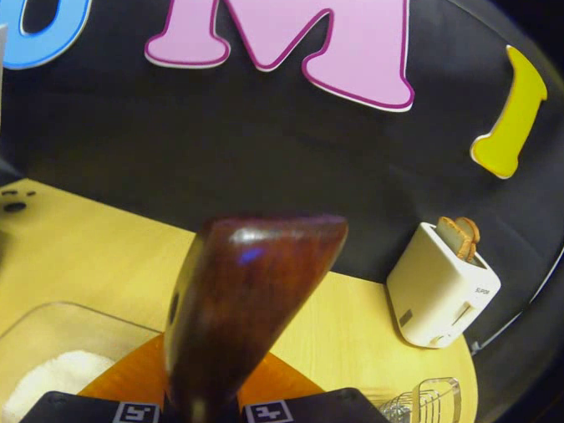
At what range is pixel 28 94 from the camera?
0.289 m

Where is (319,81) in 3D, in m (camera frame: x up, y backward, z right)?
(0.184, -0.310, 0.061)

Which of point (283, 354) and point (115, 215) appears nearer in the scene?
point (283, 354)

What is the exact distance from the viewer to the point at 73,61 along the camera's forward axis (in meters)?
0.268

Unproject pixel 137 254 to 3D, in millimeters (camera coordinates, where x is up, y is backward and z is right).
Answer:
(-84, -398, -238)

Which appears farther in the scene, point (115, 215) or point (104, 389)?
point (115, 215)

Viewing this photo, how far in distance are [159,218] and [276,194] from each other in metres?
0.247

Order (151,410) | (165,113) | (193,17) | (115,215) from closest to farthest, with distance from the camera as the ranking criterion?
(151,410)
(193,17)
(165,113)
(115,215)

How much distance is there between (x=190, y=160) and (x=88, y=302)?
0.951ft

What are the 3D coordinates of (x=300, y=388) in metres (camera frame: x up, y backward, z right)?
(-0.077, -0.086, 0.014)

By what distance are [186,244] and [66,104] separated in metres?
0.375

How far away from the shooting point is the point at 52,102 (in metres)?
0.316

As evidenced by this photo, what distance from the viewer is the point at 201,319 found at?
0.199ft

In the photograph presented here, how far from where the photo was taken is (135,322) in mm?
273

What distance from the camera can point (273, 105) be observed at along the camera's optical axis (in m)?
0.341

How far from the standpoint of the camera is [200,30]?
0.261m

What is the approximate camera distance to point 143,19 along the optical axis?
24.4cm

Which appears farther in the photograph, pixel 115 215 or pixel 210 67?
pixel 115 215

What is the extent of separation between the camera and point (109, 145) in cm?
38.5

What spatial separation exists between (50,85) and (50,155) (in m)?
0.187

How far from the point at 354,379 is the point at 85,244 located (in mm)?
495

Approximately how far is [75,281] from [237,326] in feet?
1.206

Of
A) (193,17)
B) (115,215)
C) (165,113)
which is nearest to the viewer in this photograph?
(193,17)
